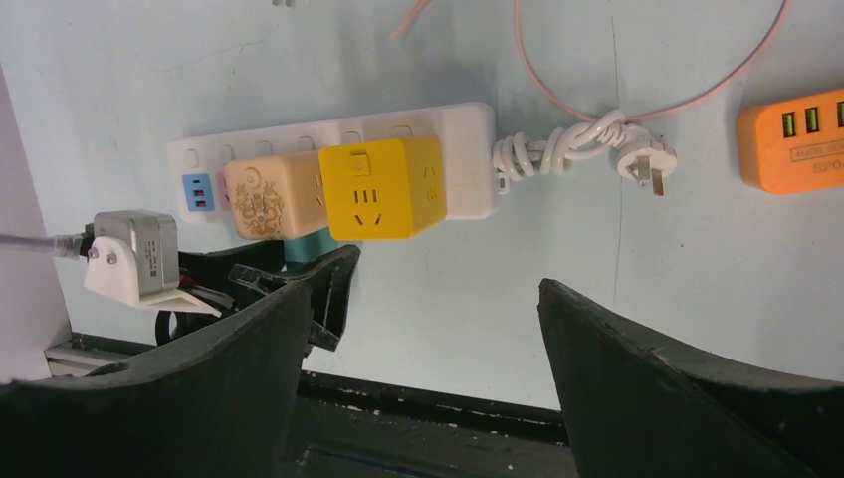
An arrow drawn on the photo from the beige cube plug to the white power strip points which way horizontally, right or left?
right
With left and right reversed by mistake, which of the beige cube plug or the white power strip would be picked as 'the one on the left'?
the white power strip
